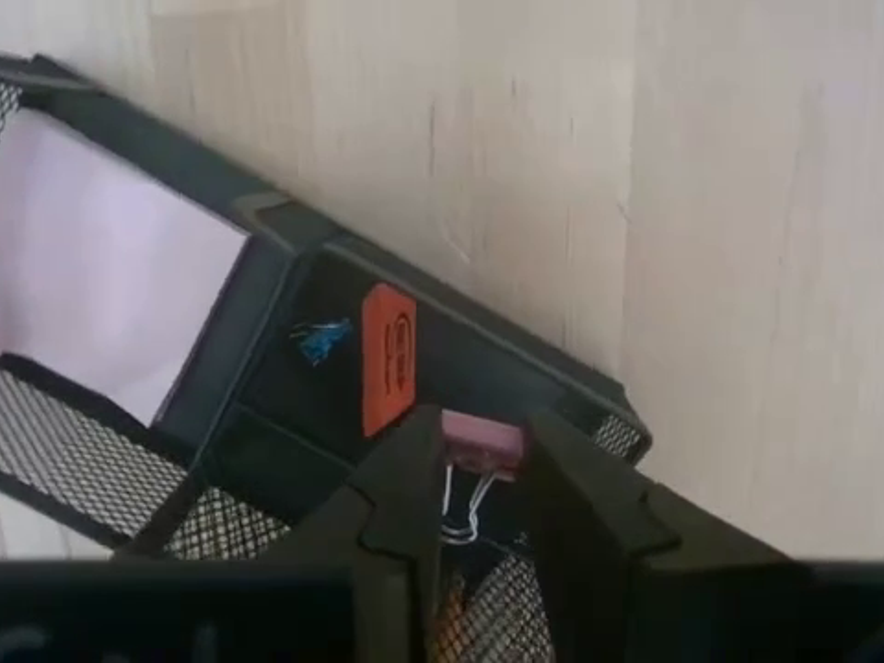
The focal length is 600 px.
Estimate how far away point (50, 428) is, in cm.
18.5
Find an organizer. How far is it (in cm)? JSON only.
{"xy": [192, 487], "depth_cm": 19.5}
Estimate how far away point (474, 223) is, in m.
0.185
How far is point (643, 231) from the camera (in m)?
0.181
